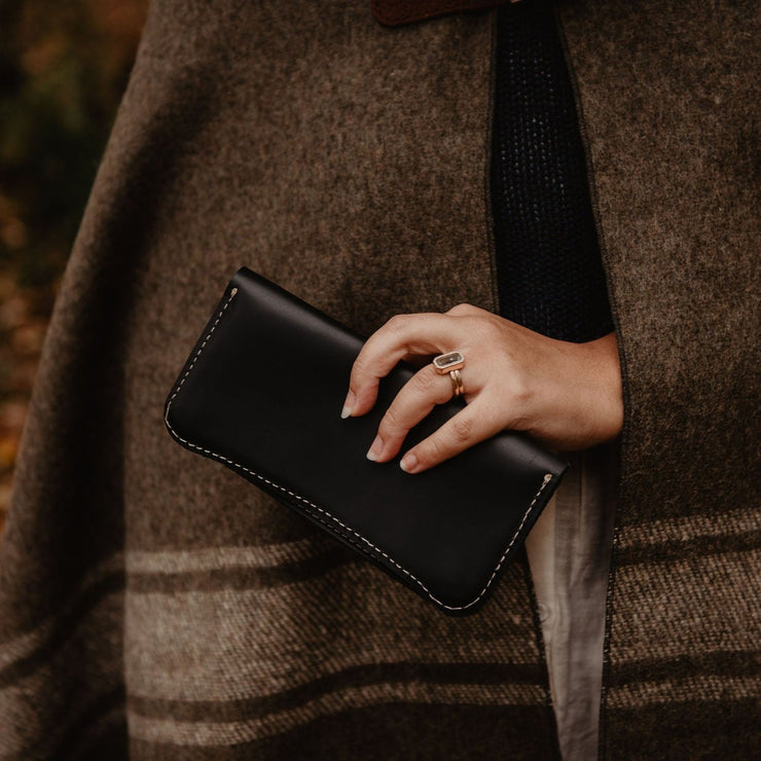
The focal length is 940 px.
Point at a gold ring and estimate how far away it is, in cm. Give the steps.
Location: (451, 368)
Opposite edges: (444, 354), (462, 393)
Size in pixels = sqrt((462 - 444)^2 + (393 - 354)^2) = 43 px
Real size ≈ 2.1 cm
Distance = focal length * real size / size in pixels = 940 * 2.1 / 43 = 45.9 cm
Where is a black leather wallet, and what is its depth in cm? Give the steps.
Location: (322, 453)
Opposite edges: (195, 345), (513, 554)
Size in pixels = sqrt((513 - 195)^2 + (554 - 345)^2) = 381 px
Real size ≈ 20.1 cm
Distance = focal length * real size / size in pixels = 940 * 20.1 / 381 = 49.6 cm
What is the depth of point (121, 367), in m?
0.637
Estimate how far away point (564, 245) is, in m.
0.538
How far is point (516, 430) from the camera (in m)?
0.490
